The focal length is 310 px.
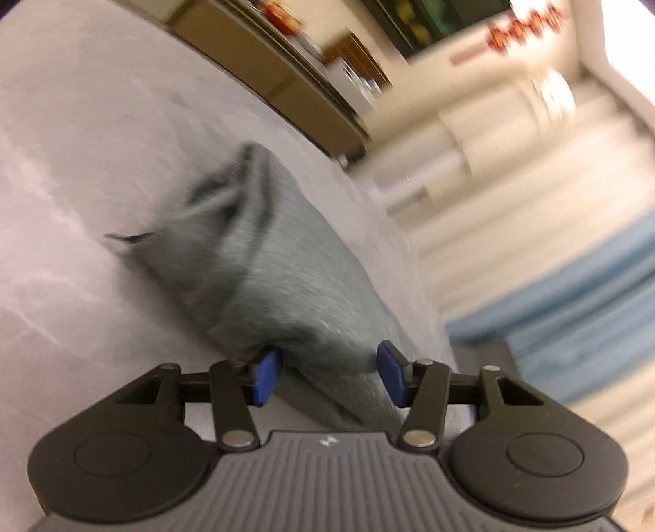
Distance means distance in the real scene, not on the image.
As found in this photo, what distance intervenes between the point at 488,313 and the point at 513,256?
37.2cm

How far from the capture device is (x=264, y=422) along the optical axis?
15.2 centimetres

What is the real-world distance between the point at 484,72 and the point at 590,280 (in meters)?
1.484

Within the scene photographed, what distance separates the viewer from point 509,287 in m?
1.561

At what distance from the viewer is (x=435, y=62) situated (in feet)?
4.708

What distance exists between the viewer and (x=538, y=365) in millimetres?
1399

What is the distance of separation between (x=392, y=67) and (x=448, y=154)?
627mm

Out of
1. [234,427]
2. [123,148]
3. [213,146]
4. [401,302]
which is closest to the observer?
[234,427]

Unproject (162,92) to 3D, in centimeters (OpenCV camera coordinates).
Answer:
(-14.9, -16.5, 20.4)

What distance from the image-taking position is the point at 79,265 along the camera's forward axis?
0.106 meters

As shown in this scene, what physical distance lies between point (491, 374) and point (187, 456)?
0.293ft

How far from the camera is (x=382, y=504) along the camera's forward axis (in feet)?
0.145

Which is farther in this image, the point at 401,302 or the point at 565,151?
the point at 565,151

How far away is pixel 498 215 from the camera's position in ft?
5.450

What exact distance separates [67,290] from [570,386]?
197.6cm

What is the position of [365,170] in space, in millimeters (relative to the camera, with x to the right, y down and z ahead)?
(227, -679, 1856)

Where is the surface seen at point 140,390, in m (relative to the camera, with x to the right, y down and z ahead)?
(-0.057, 0.034, 0.074)

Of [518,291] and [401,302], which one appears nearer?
[401,302]

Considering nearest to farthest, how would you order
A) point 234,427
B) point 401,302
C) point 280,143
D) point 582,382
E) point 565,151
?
point 234,427 < point 280,143 < point 401,302 < point 582,382 < point 565,151

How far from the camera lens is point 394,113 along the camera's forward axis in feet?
5.761

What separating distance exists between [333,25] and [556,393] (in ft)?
7.669

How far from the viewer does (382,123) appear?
1.820 m

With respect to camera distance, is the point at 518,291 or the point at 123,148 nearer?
the point at 123,148
